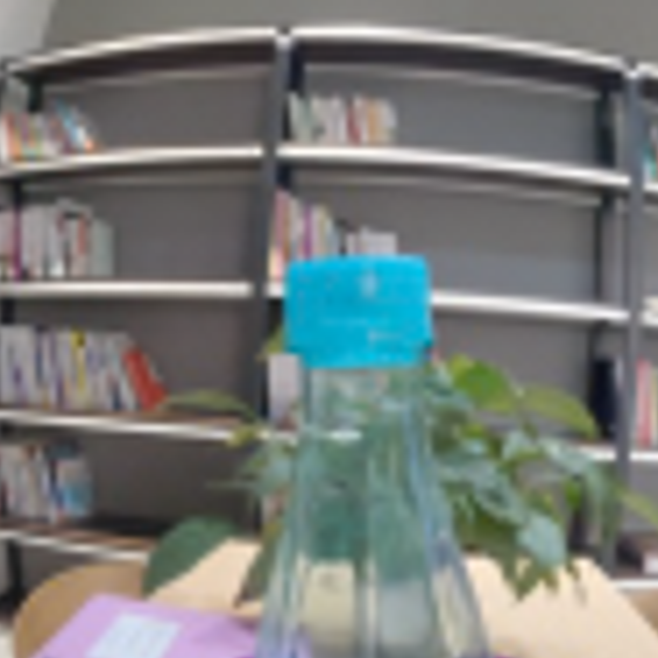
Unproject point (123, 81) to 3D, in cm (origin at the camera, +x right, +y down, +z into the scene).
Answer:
(-79.1, -96.8, 215.6)

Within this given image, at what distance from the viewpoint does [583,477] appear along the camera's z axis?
20.18 inches

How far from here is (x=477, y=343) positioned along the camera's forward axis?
6.582ft

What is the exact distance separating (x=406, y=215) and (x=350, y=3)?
87.0cm

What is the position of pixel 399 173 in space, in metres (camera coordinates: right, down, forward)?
(0.228, -0.523, 2.013)

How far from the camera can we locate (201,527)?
1.791 ft

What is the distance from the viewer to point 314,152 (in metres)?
1.79

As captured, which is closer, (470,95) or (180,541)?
(180,541)

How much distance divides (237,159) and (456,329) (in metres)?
0.89

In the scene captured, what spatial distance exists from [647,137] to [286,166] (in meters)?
1.20

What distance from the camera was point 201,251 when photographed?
210.6cm

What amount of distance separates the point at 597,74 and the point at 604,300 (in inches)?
30.91

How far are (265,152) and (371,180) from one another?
1.413 ft

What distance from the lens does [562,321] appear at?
1.99 m

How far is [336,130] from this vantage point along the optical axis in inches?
75.83

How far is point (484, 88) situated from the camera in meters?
2.04

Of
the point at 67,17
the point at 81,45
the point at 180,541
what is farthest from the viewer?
the point at 67,17

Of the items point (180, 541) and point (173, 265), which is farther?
point (173, 265)

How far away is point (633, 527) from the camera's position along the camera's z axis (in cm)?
196.7

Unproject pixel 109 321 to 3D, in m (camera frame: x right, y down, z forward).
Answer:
(-0.792, -0.041, 2.143)

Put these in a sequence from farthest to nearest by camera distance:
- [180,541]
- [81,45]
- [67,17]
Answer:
1. [67,17]
2. [81,45]
3. [180,541]

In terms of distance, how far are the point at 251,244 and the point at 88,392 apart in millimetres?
739

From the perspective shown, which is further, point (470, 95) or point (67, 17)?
point (67, 17)
